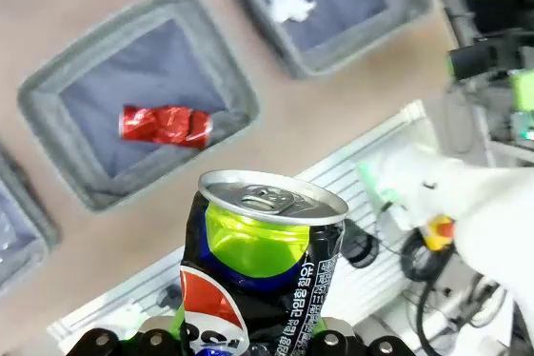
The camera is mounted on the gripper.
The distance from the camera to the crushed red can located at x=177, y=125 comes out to 46.3 cm.
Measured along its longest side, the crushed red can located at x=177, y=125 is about 12.7 cm.
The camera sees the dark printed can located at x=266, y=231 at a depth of 11.0 cm.
